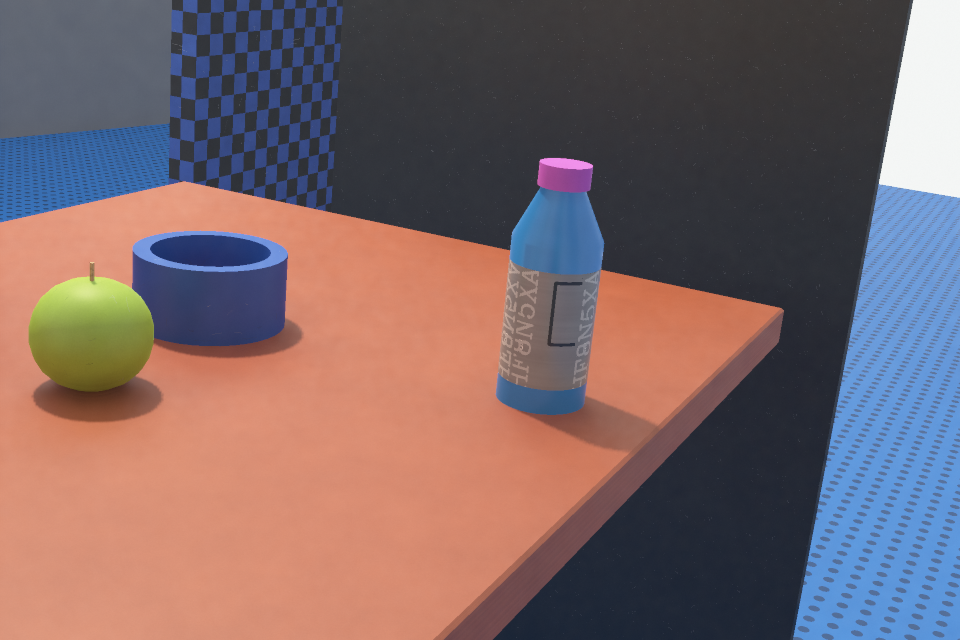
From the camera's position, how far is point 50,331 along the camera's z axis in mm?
681

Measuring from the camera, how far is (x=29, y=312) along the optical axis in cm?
82.9

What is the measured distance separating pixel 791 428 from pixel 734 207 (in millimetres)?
233

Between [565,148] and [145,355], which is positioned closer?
[145,355]

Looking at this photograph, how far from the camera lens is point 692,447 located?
1368mm

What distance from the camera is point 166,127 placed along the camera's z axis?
15.976 ft

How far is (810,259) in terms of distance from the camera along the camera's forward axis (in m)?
1.265

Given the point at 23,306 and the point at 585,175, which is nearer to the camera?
the point at 585,175

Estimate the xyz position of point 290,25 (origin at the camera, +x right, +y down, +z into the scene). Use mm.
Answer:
(-346, -538, 2365)

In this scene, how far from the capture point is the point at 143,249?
817mm

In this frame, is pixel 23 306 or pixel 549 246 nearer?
pixel 549 246

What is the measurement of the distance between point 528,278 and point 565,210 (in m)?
0.043

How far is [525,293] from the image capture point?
725 millimetres

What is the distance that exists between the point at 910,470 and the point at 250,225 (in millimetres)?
1630

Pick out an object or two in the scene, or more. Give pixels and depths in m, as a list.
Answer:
- bottle [551,294]: 0.720 m

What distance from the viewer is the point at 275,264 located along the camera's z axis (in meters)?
0.812

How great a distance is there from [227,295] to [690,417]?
0.966 ft

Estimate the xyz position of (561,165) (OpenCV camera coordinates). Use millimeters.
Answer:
(45, -86, 717)
